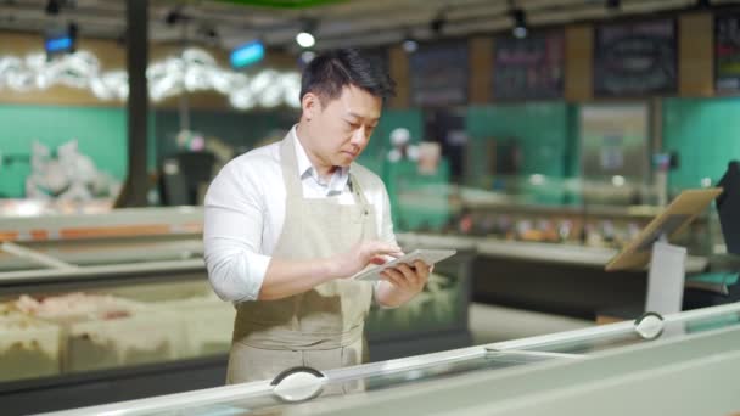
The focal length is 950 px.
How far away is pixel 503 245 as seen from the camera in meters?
9.06

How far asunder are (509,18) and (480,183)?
2.45 m

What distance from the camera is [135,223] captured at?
6.88 metres

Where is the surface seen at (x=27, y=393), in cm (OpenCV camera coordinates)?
(-165, 89, 458)

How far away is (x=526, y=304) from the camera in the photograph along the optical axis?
8898 millimetres

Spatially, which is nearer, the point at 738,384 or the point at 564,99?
the point at 738,384

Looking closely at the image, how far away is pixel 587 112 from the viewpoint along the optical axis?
419 inches

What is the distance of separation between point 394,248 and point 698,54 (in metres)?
8.25

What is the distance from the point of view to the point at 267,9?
10227 millimetres

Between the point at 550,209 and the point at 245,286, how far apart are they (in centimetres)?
752

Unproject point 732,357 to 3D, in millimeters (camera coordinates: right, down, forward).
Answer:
(1006, 414, 2639)

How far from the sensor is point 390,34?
42.9 ft

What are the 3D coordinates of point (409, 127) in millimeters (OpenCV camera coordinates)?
(554, -1133, 13297)

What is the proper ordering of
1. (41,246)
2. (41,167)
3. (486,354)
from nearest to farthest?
(486,354)
(41,246)
(41,167)

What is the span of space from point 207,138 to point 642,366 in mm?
12637

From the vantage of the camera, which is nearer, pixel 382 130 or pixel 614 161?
pixel 614 161

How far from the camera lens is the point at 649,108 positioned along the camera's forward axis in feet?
32.6

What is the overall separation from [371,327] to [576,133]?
19.0ft

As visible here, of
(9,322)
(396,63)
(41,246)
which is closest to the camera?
(9,322)

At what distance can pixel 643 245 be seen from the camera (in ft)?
12.2

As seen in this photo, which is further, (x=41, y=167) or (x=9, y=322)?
(x=41, y=167)

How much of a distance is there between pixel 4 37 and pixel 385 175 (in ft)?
19.3

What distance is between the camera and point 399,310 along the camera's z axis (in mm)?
6176
